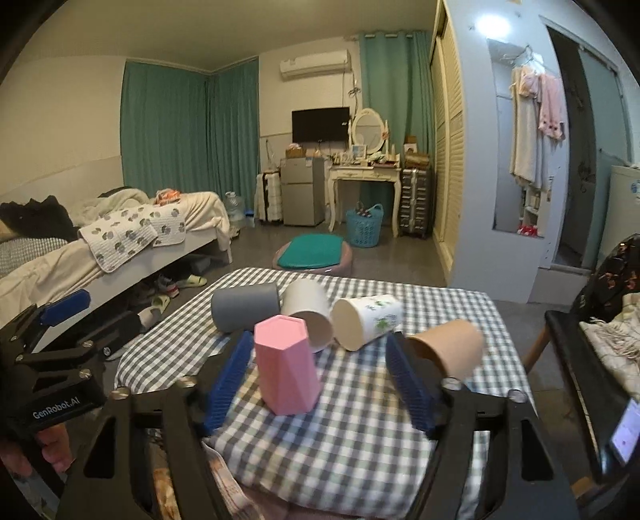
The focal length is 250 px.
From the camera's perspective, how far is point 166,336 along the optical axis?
1.117 ft

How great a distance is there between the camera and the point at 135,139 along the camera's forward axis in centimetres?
202.8

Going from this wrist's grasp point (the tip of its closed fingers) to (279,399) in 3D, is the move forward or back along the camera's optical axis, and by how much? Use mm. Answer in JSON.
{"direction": "forward", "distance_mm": 85}

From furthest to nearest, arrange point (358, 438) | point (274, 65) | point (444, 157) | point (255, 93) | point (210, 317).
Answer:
point (255, 93) > point (274, 65) > point (444, 157) > point (210, 317) > point (358, 438)

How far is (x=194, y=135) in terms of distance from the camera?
2.92m

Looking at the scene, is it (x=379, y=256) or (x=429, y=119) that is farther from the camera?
(x=429, y=119)

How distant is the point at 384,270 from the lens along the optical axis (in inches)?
68.27

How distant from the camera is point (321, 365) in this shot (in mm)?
296

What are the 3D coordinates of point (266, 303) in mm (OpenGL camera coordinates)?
(-74, -48, -335)

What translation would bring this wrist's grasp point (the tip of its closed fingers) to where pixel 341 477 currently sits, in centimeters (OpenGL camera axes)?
(1.8, -14.4, -2.7)

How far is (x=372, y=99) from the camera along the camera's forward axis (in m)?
2.29

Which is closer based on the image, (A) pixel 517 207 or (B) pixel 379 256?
(A) pixel 517 207

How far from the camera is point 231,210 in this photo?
279.3 centimetres

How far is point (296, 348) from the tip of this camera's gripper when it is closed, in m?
0.08

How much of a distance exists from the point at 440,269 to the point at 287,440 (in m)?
1.81

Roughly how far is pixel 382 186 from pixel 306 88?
159.5 cm

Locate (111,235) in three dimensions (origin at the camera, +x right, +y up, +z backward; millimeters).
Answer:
(-1059, 172, -914)

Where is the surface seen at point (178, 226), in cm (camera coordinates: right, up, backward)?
(-87.3, 26.5, -132.9)

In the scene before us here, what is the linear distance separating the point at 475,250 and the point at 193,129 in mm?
3763

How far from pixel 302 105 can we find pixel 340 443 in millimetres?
3269

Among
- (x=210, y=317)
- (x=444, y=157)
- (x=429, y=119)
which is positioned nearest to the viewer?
(x=210, y=317)

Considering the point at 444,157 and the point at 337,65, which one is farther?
the point at 337,65

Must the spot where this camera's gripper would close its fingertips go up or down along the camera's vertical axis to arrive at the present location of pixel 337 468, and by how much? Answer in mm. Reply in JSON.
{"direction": "down", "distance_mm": 140}

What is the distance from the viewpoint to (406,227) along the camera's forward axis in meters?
2.38

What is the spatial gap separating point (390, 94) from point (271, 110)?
155.9 cm

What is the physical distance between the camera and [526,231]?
1.06m

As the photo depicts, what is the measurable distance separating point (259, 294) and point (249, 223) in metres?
2.94
